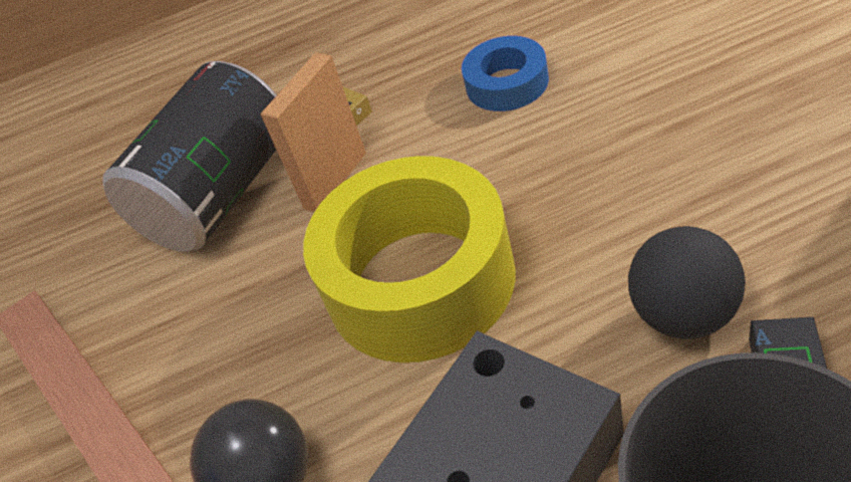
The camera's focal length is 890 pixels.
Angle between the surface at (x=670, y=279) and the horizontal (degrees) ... 37°
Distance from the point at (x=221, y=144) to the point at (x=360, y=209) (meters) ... 0.11 metres
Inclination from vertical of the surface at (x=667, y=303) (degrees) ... 27°
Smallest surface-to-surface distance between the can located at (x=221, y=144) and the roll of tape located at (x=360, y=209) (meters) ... 0.08 metres
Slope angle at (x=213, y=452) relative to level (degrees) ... 24°
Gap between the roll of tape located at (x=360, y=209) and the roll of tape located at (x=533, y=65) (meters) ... 0.09 metres
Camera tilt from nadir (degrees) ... 43°
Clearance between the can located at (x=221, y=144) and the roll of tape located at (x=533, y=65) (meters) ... 0.12 metres
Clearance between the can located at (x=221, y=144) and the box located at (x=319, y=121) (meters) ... 0.03 metres
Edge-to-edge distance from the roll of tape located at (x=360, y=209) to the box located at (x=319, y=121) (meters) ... 0.04 metres
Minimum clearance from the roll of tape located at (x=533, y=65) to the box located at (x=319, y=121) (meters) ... 0.08 metres
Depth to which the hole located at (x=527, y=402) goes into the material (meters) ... 0.01 metres
